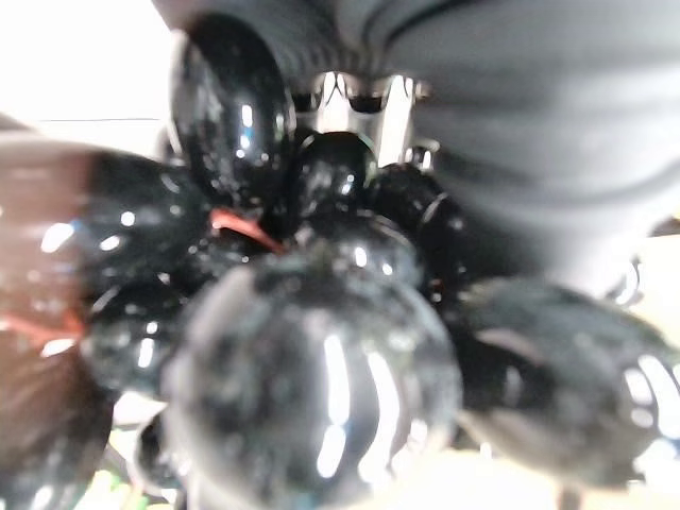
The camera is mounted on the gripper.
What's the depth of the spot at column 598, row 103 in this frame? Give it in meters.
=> 0.048m
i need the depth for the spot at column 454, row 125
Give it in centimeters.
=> 6.1cm
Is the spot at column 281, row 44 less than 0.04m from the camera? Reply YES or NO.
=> NO
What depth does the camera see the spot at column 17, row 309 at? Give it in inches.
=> 2.2in
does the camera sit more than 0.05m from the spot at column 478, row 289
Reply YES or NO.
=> YES
